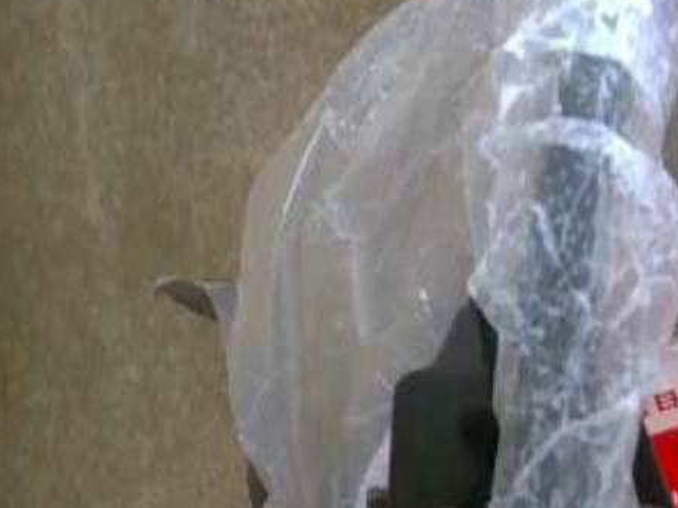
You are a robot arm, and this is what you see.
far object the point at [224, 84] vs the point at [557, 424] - the point at [224, 84]
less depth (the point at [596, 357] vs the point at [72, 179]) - the point at [596, 357]
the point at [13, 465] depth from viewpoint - 40.5 centimeters
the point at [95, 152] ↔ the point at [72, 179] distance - 1.9 centimeters
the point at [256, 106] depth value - 49.8 centimeters
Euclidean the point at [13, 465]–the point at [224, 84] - 21.4 centimeters
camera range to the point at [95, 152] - 47.9 centimeters
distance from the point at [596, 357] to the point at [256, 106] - 41.9 centimeters
